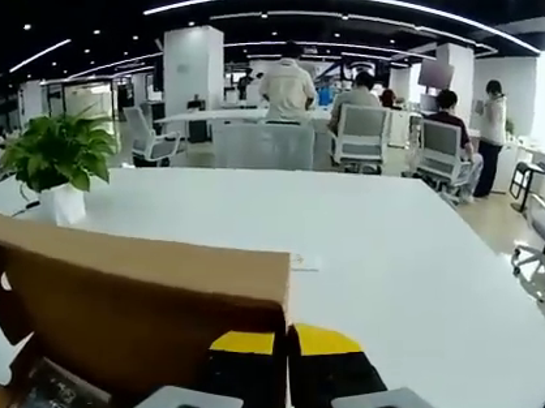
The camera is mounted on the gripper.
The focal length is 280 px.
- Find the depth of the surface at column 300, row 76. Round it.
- 244cm
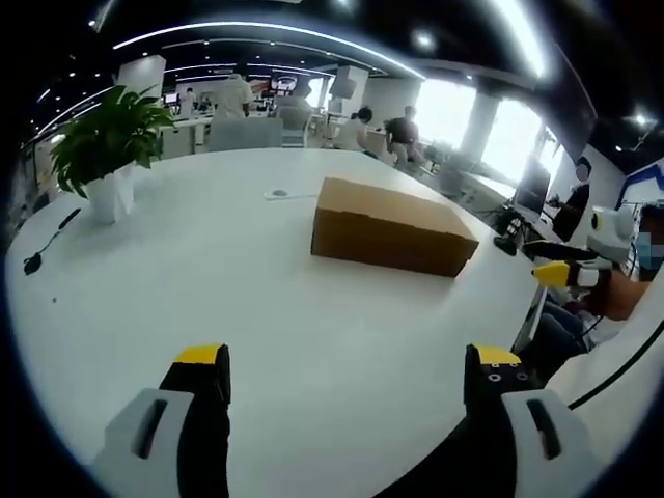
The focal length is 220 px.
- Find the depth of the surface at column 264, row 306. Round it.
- 27cm
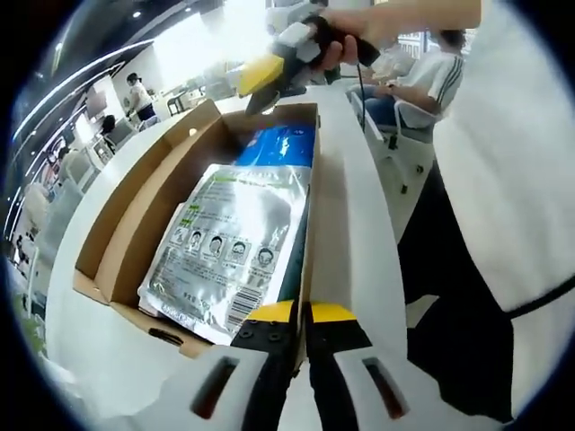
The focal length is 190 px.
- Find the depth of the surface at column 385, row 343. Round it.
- 14cm
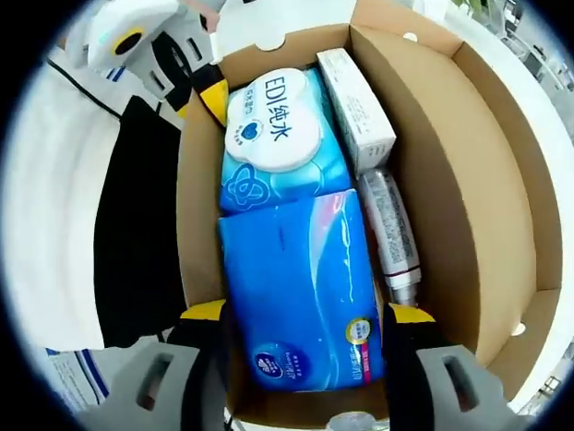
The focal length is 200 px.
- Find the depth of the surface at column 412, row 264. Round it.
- 11cm
